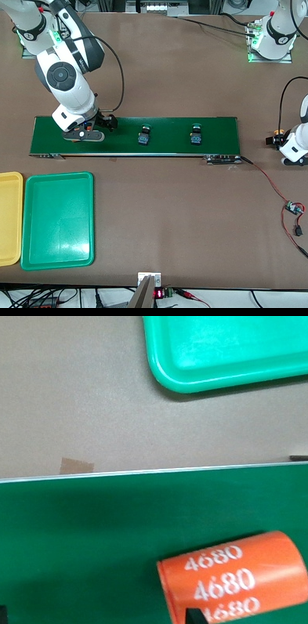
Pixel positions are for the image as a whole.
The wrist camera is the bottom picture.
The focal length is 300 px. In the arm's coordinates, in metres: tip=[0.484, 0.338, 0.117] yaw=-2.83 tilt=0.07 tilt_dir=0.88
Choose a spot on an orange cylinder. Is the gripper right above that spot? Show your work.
Orange cylinder: pixel (233, 582)
Where the gripper would land: (106, 579)
Gap right in the image ≈ 0.077 m
Gap up in the image ≈ 0.012 m
Image right, in the arm's axes = (cos(yaw), sin(yaw)) = (cos(-2.83), sin(-2.83)) = (-0.952, -0.307)
Image up, in the arm's axes = (-sin(yaw), cos(yaw)) = (0.307, -0.952)
Move = gap right × image right + gap up × image up = 0.077 × (-0.952, -0.307) + 0.012 × (0.307, -0.952) = (-0.070, -0.035) m
Target = tip + move = (0.484, 0.338) + (-0.070, -0.035) = (0.414, 0.303) m
Distance to move = √((-0.070)² + (-0.035)²) = 0.078 m
Lined up (within 0.02 m)? 0.078 ≥ 0.02, so no
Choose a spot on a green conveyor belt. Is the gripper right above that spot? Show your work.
Green conveyor belt: pixel (70, 552)
Where the gripper would land: (106, 579)
Gap right in the image ≈ -0.025 m
Gap up in the image ≈ 0.021 m
Image right, in the arm's axes = (cos(yaw), sin(yaw)) = (cos(-2.83), sin(-2.83)) = (-0.952, -0.307)
Image up, in the arm's axes = (-sin(yaw), cos(yaw)) = (0.307, -0.952)
Move = gap right × image right + gap up × image up = -0.025 × (-0.952, -0.307) + 0.021 × (0.307, -0.952) = (0.030, -0.012) m
Target = tip + move = (0.484, 0.338) + (0.030, -0.012) = (0.514, 0.326) m
Distance to move = √(0.030² + (-0.012)²) = 0.032 m
Lined up (within 0.02 m)? 0.032 ≥ 0.02, so no
